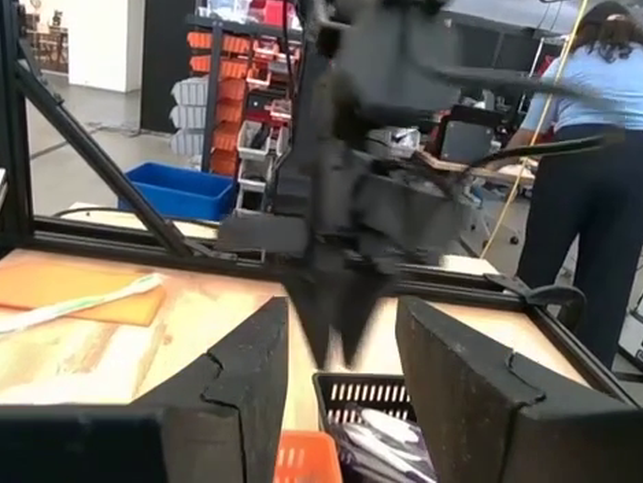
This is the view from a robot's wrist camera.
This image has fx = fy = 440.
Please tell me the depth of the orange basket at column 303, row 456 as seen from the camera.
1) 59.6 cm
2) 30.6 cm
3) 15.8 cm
2)
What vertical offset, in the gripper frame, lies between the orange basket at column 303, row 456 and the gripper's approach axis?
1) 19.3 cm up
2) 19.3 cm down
2)
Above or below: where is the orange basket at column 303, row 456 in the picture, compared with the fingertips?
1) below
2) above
1)
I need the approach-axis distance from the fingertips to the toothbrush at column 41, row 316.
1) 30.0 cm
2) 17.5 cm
1)
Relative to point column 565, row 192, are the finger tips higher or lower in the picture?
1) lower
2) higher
1)
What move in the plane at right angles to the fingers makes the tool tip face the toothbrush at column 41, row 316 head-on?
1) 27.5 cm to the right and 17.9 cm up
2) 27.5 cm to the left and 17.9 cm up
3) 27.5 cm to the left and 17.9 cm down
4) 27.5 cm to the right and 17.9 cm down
3)
